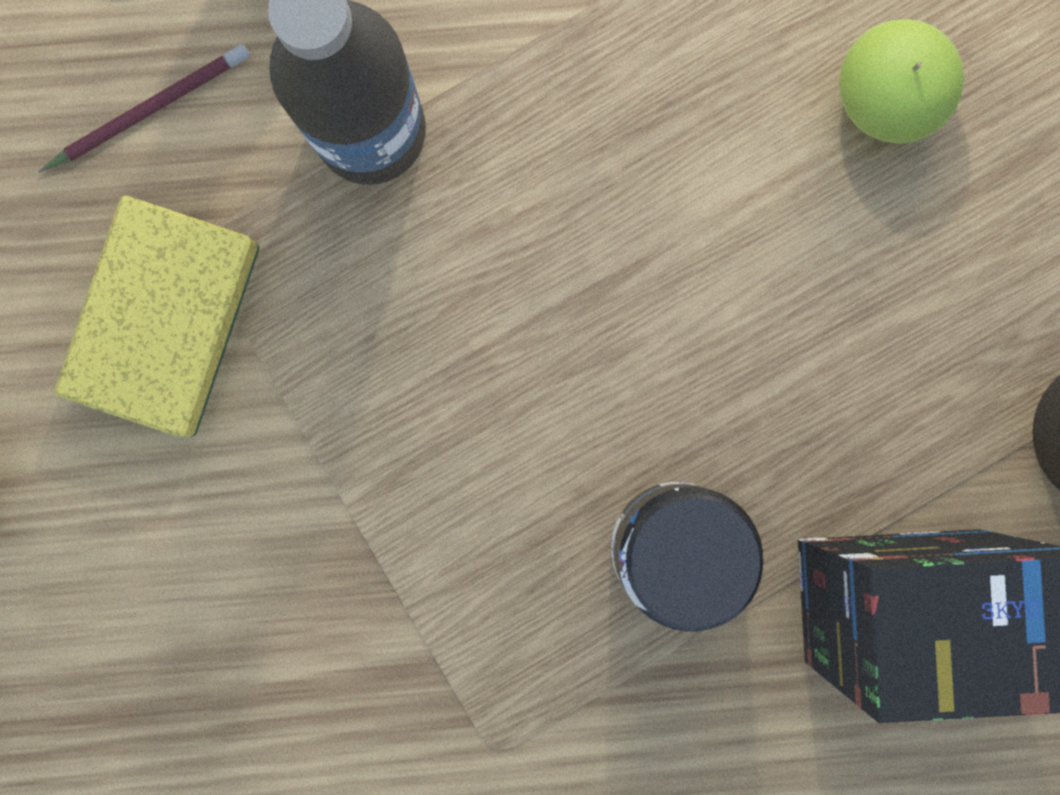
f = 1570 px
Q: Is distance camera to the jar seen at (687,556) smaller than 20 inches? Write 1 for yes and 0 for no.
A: 0
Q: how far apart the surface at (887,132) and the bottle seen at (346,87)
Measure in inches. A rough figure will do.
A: 11 inches
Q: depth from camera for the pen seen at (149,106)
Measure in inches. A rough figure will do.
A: 32 inches
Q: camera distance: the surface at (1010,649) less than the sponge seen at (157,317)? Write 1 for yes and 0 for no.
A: 1
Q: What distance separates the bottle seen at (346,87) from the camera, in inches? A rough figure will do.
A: 26 inches
